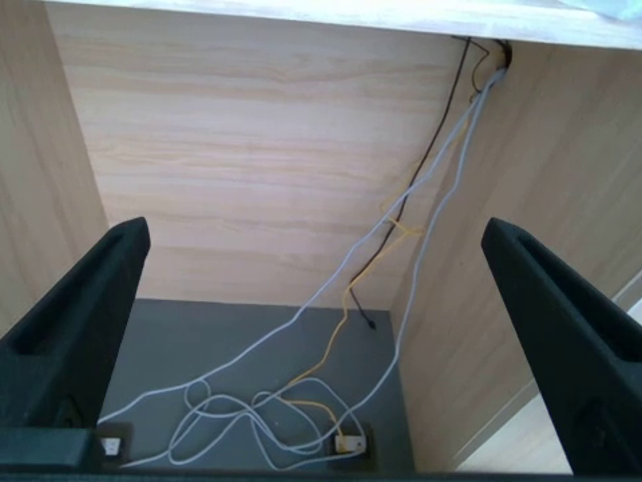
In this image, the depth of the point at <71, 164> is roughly 792 mm.
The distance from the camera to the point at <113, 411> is 967 mm.
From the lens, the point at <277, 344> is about 1127 mm away.
